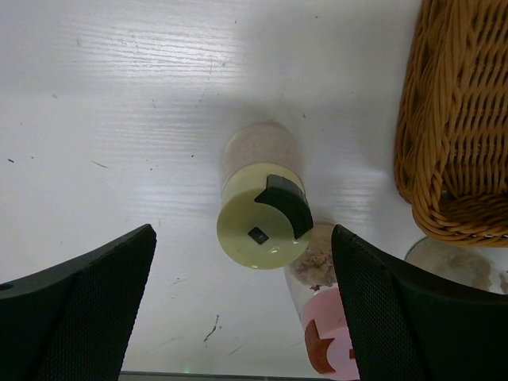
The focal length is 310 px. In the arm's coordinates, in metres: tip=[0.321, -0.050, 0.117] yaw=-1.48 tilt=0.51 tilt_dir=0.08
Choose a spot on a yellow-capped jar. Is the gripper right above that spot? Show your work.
Yellow-capped jar: at (263, 231)
Going straight down, the gripper lands at: (241, 228)
Offset right in the picture ≈ 0.010 m
Offset up in the picture ≈ -0.002 m
Picture right, in the arm's axes = (cos(yaw), sin(yaw)) = (cos(-1.48), sin(-1.48)) = (0.091, -0.996)
Picture up, in the arm's axes = (-sin(yaw), cos(yaw)) = (0.996, 0.091)
Move = offset right × picture right + offset up × picture up = 0.010 × (0.091, -0.996) + (-0.002) × (0.996, 0.091) = (-0.001, -0.010) m
New position = tip + move = (0.321, -0.050) + (-0.001, -0.010) = (0.320, -0.060) m
Length of the move = √((-0.001)² + (-0.010)²) = 0.010 m
Lined up (within 0.02 m)? 0.010 < 0.02, so yes
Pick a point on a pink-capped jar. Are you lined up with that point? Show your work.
Pink-capped jar: at (327, 336)
Going straight down, the gripper lands at: (241, 228)
Offset right in the picture ≈ 0.049 m
Offset up in the picture ≈ -0.073 m
Picture right, in the arm's axes = (cos(yaw), sin(yaw)) = (cos(-1.48), sin(-1.48)) = (0.091, -0.996)
Picture up, in the arm's axes = (-sin(yaw), cos(yaw)) = (0.996, 0.091)
Move = offset right × picture right + offset up × picture up = 0.049 × (0.091, -0.996) + (-0.073) × (0.996, 0.091) = (-0.068, -0.055) m
New position = tip + move = (0.321, -0.050) + (-0.068, -0.055) = (0.253, -0.105) m
Length of the move = √((-0.068)² + (-0.055)²) = 0.087 m
Lined up (within 0.02 m)? 0.087 ≥ 0.02, so no
